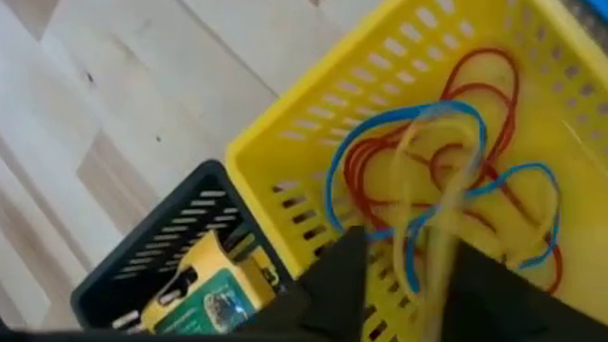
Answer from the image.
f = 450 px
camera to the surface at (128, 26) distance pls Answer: 257 mm
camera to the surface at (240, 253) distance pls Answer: 194 mm
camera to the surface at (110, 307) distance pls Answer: 220 mm
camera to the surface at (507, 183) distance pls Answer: 166 mm
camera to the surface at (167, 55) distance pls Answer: 245 mm
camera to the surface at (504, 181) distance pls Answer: 165 mm
